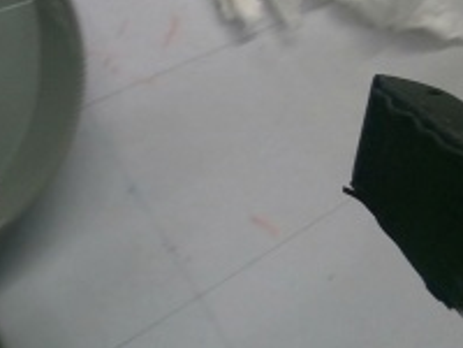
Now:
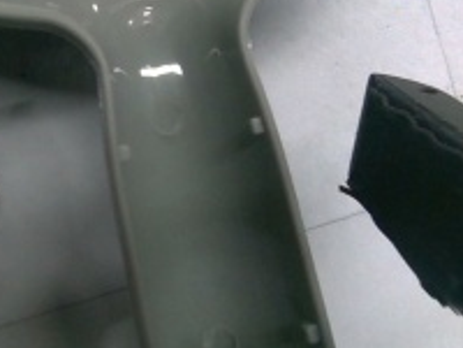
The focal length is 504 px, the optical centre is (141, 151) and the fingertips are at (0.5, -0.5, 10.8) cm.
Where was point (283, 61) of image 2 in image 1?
[44, 259]
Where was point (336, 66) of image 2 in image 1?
[83, 253]
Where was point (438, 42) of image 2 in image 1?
[151, 219]
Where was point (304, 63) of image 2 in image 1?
[59, 257]
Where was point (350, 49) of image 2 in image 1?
[91, 240]
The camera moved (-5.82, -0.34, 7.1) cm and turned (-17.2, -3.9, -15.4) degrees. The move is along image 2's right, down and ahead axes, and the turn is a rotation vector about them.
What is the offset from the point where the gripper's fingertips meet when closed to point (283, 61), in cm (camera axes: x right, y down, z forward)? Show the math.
Match in image 1: (44, 259)
Lens distortion: small
Corrected for the turn = (44, 259) rotated by (17.2, 3.9, 15.4) degrees = (75, 83)
Parallax in x = 75 - 283 = -208 px
Pixels from centre = 75 - 141 = -66 px
Depth = (focal length · move right - pixels from centre · move ahead) / parallax = (504 · (-5.82) - (-66) · 7.1) / (-208) = (-2933.28 - (-468.6)) / (-208) = -2464.68 / (-208) = 11.8 cm
Right of the camera = (x - centre x) · depth / focal length = (283 - 141) · 11.8 / 504 = 3.3 cm
Down from the camera = (y - centre y) · depth / focal length = (61 - 151) · 11.8 / 504 = -2.1 cm
From the fingertips = (right, down, depth) - fingertips = (3.3, -2.1, 11.8) - (0.5, -0.5, 10.8) = (2.8, -1.6, 1.0) cm
Is that point where the fingertips would close? maybe
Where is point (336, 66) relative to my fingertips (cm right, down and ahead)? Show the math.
Match in image 1: (83, 253)
Lens distortion: small
Corrected for the turn = (83, 253) rotated by (17.2, 3.9, 15.4) degrees = (113, 88)
Parallax in x = 113 - 336 = -223 px
Pixels from centre = 113 - 141 = -28 px
Depth = (focal length · move right - pixels from centre · move ahead) / parallax = (504 · (-5.82) - (-28) · 7.1) / (-223) = (-2933.28 - (-198.8)) / (-223) = -2734.48 / (-223) = 12.3 cm
Right of the camera = (x - centre x) · depth / focal length = (336 - 141) · 12.3 / 504 = 4.8 cm
Down from the camera = (y - centre y) · depth / focal length = (66 - 151) · 12.3 / 504 = -2.1 cm
From the fingertips = (right, down, depth) - fingertips = (4.8, -2.1, 12.3) - (0.5, -0.5, 10.8) = (4.3, -1.6, 1.5) cm
Is that point where the fingertips would close? no
